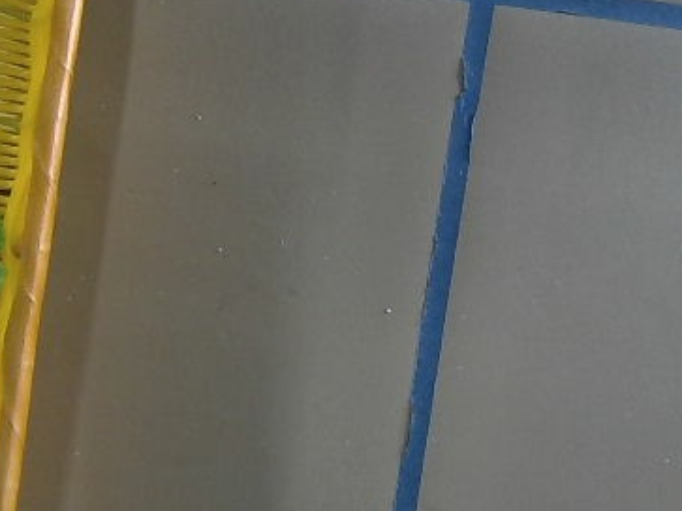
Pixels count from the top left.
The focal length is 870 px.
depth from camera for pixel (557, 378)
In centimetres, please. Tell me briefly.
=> From where the picture was taken, pixel (557, 378) is about 37.3 cm away.
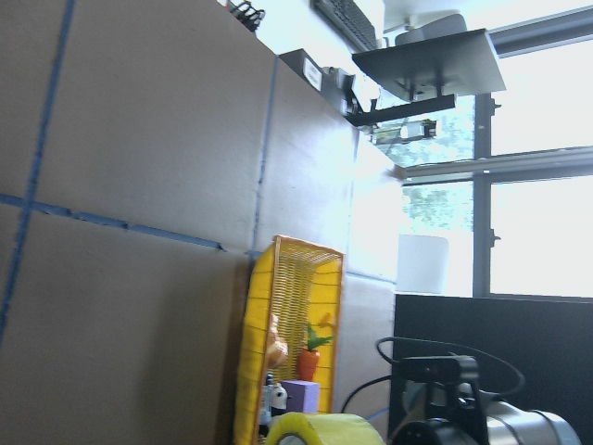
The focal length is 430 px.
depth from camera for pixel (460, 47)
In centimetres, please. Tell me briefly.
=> From where the picture was taken, pixel (460, 47) is about 113.4 cm away.
